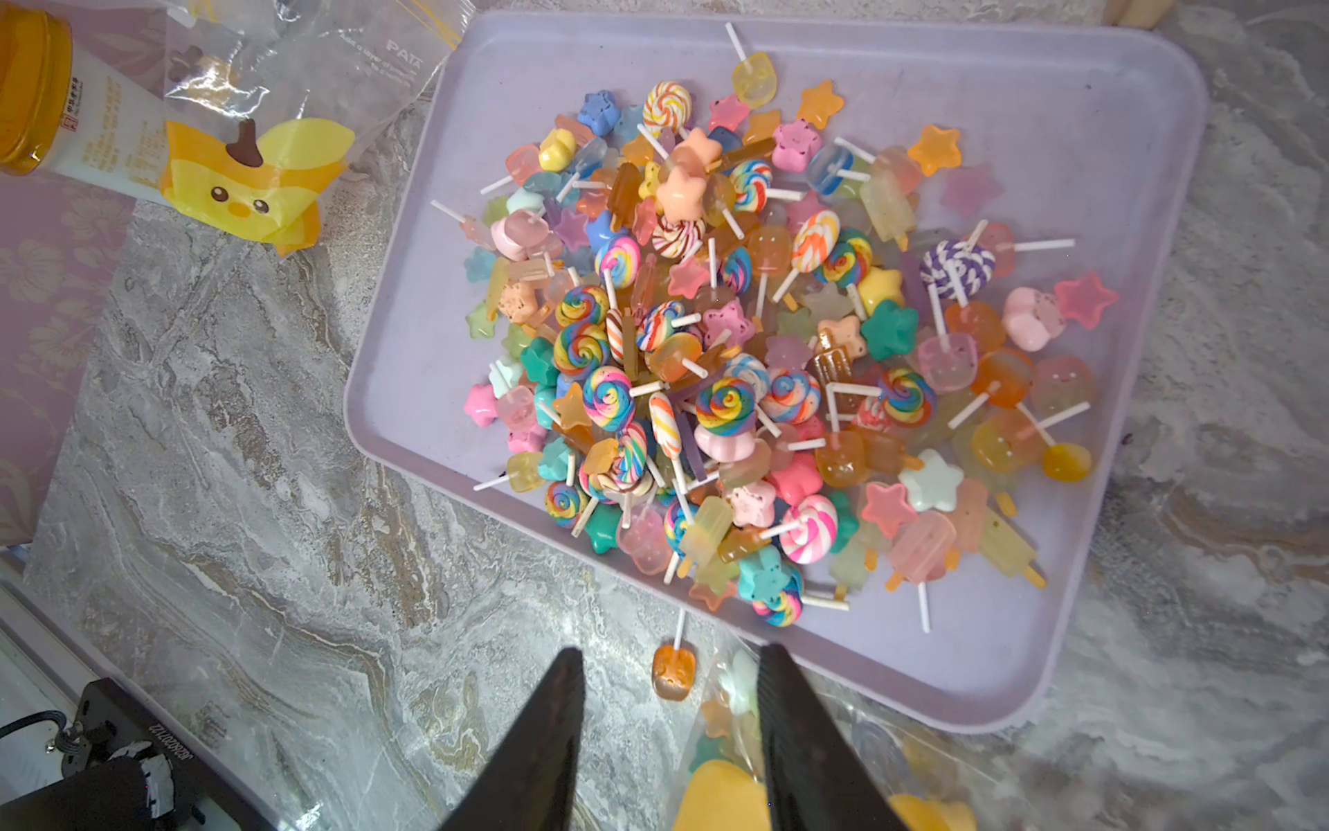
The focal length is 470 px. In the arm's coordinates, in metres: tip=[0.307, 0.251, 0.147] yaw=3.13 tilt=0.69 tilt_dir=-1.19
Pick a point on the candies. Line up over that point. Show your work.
Candies: pixel (720, 359)
Where the gripper would land: (744, 579)
Gap right in the image ≈ -0.003 m
Gap up in the image ≈ 0.081 m
Image right, in the arm's axes = (cos(yaw), sin(yaw)) = (cos(3.13), sin(3.13)) = (-1.000, 0.012)
Image up, in the arm's axes = (-sin(yaw), cos(yaw)) = (-0.012, -1.000)
Move = gap right × image right + gap up × image up = -0.003 × (-1.000, 0.012) + 0.081 × (-0.012, -1.000) = (0.002, -0.081) m
Goal = tip + move = (0.307, 0.251) + (0.002, -0.081) = (0.309, 0.170) m
Distance to move = √(0.002² + (-0.081)²) = 0.081 m
Lined up before the move (within 0.02 m)? 0.081 ≥ 0.02, so no
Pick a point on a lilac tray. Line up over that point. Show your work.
Lilac tray: pixel (1078, 108)
Where the gripper would land: (744, 579)
Gap right in the image ≈ 0.143 m
Gap up in the image ≈ 0.185 m
Image right, in the arm's axes = (cos(yaw), sin(yaw)) = (cos(3.13), sin(3.13)) = (-1.000, 0.012)
Image up, in the arm's axes = (-sin(yaw), cos(yaw)) = (-0.012, -1.000)
Move = gap right × image right + gap up × image up = 0.143 × (-1.000, 0.012) + 0.185 × (-0.012, -1.000) = (-0.145, -0.183) m
Goal = tip + move = (0.307, 0.251) + (-0.145, -0.183) = (0.162, 0.068) m
Distance to move = √((-0.145)² + (-0.183)²) = 0.233 m
Lined up before the move (within 0.02 m)? 0.233 ≥ 0.02, so no
